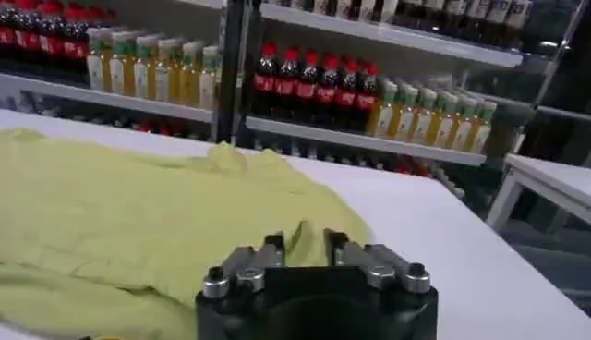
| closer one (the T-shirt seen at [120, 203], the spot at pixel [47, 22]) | The T-shirt seen at [120, 203] |
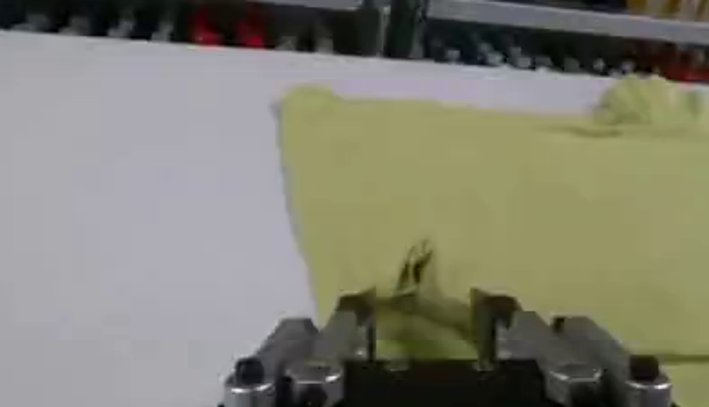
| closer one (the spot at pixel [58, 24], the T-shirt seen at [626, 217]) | The T-shirt seen at [626, 217] |
